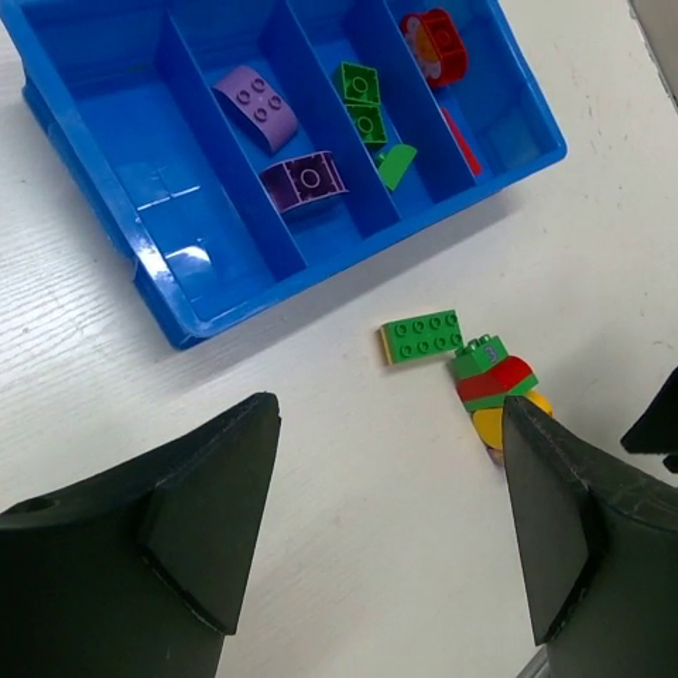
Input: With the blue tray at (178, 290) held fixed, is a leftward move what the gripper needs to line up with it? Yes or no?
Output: yes
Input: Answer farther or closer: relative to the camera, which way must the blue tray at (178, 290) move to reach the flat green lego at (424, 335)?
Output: farther
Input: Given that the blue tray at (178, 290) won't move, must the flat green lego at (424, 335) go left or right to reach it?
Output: left
